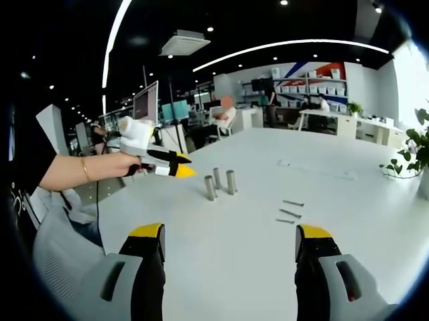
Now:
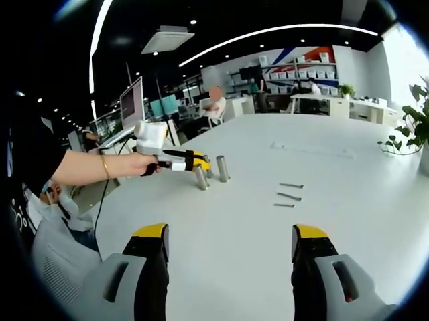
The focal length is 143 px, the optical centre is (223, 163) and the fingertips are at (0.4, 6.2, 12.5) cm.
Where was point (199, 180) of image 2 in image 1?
[208, 191]
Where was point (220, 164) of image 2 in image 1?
[230, 178]
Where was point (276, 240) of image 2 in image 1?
[276, 252]
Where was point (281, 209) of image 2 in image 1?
[282, 225]
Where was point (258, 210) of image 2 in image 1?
[261, 224]
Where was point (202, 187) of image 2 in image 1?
[210, 198]
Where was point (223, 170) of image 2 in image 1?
[231, 184]
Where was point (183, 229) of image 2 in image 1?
[188, 235]
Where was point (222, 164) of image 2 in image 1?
[232, 178]
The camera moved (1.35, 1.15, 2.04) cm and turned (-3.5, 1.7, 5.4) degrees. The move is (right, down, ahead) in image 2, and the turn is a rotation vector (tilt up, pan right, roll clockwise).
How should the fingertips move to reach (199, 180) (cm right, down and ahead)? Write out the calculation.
Same point in image 1: (208, 191)
Lens distortion: small
Corrected for the turn = (208, 191) rotated by (3.5, -1.7, -5.4) degrees = (206, 184)
Shift in x = 206 − 199 = 7 px, too small to triangulate
Depth ≈ 32.2 cm
Right of the camera ≈ -5.6 cm
Down from the camera ≈ 3.8 cm
Offset = (right, down, depth) − fingertips = (-5.6, 3.8, 32.2) − (0.4, 6.2, 12.5) = (-6.0, -2.4, 19.7) cm
Between the fingers? no
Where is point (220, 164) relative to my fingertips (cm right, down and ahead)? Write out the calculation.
Same point in image 1: (230, 178)
Lens distortion: small
Corrected for the turn = (230, 178) rotated by (3.5, -1.7, -5.4) degrees = (227, 169)
Shift in x = 227 − 220 = 7 px, too small to triangulate
Depth ≈ 32.8 cm
Right of the camera = (x − centre x) × depth ÷ focal length = (220 − 223) × 32.8 ÷ 143 = -0.7 cm
Down from the camera = (y − centre y) × depth ÷ focal length = (164 − 163) × 32.8 ÷ 143 = 0.2 cm
Offset = (right, down, depth) − fingertips = (-0.7, 0.2, 32.8) − (0.4, 6.2, 12.5) = (-1.1, -6.0, 20.3) cm
Between the fingers? no
